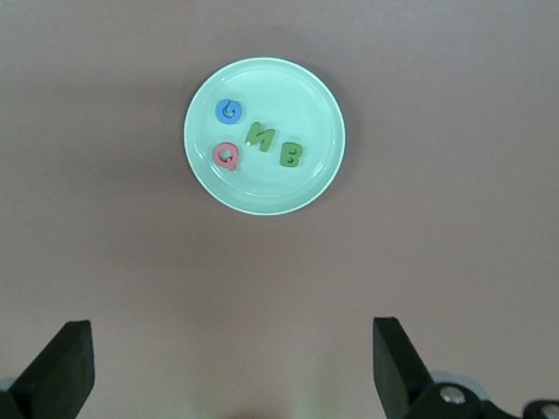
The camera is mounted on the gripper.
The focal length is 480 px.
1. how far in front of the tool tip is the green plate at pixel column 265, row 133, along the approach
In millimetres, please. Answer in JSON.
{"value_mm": 448}
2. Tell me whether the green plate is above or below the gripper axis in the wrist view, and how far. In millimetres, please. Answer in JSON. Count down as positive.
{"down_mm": -33}
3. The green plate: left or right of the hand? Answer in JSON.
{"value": "right"}
